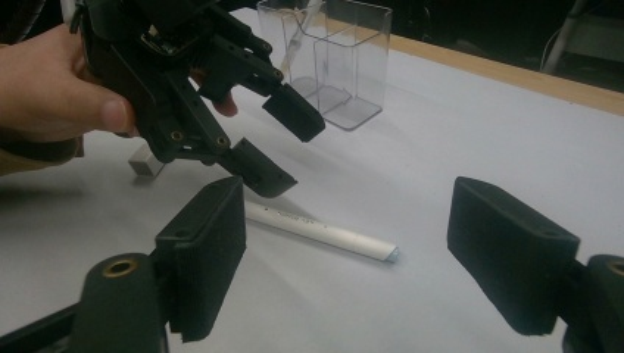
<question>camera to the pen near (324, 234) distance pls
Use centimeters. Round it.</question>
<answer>Somewhere near 22 cm.</answer>
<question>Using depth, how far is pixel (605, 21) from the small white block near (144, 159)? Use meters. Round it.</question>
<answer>roughly 1.69 m</answer>
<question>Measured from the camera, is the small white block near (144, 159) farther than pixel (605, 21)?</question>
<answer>No</answer>
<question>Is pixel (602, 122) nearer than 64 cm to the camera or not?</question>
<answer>Yes</answer>
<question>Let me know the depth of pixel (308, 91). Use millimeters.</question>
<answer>That's 334 mm.</answer>
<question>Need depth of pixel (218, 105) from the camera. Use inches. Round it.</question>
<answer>Roughly 9 in.</answer>
